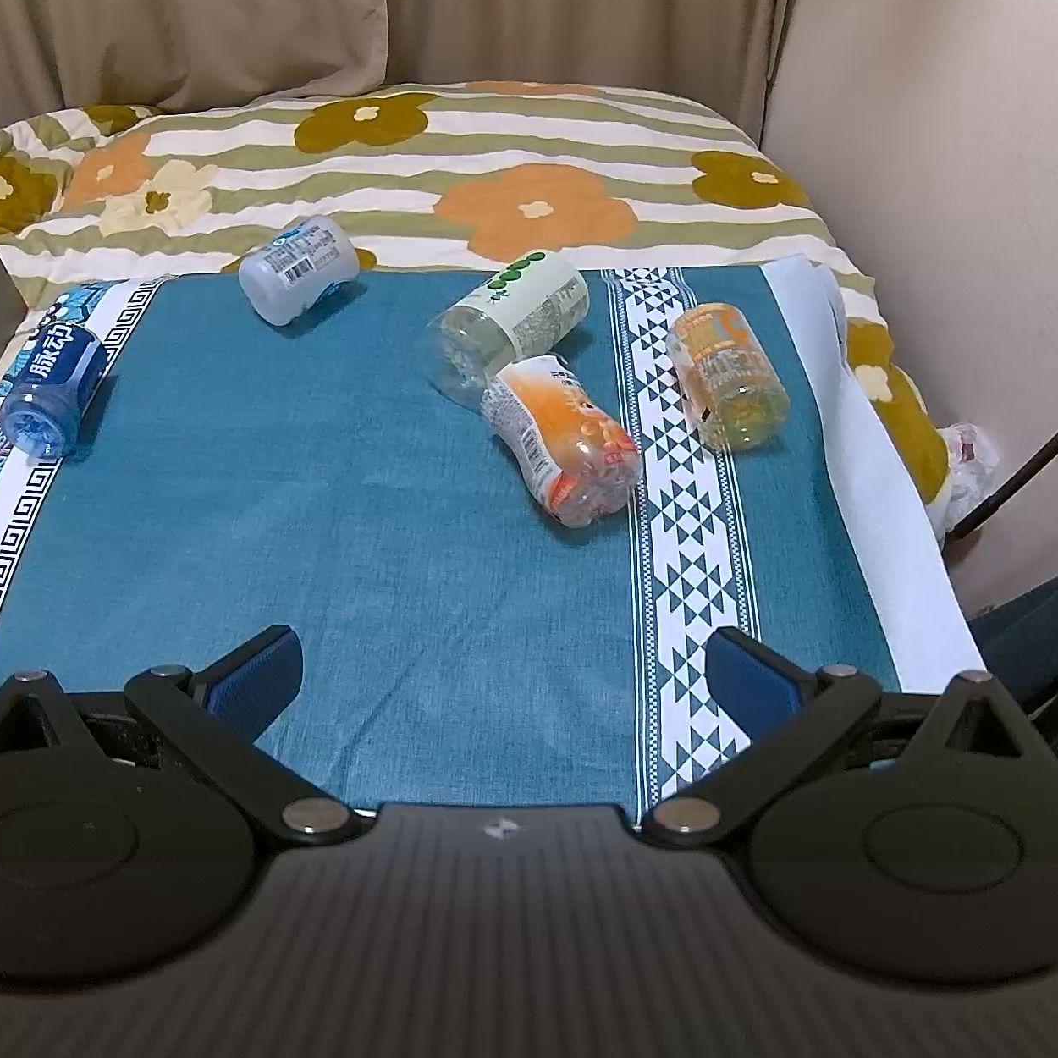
If a crop mistakenly cut the white-grey cup at x=297, y=268 out of the photo, which half was removed, left or right?
(1) right (2) left
Answer:
(2) left
If the green-dotted cup at x=515, y=321 were mistakenly moved to exactly where the blue-labelled cup at x=52, y=377 is, would it shift to the right or left?
(1) left (2) right
Answer:
(1) left
If the white-grey cup at x=297, y=268 tows the orange cup at x=566, y=439 behind it, which way is the pair heading in the image, right or left?
(1) right (2) left
Answer:
(2) left
If the two vertical halves of the frame changed places, would the yellow cup at x=727, y=376 be found to the right of the centre line?
(1) no (2) yes
Answer:
(1) no
Discarding the one that sits lower in the picture, which of the white-grey cup at x=297, y=268 or the orange cup at x=566, y=439 is kept?
(1) the white-grey cup (2) the orange cup
Answer:
(1) the white-grey cup
Packing a shelf left to right in the order shown in the photo, does the blue-labelled cup at x=52, y=377 go in after or before the yellow cup at x=727, y=376?
(1) before (2) after
Answer:
(1) before
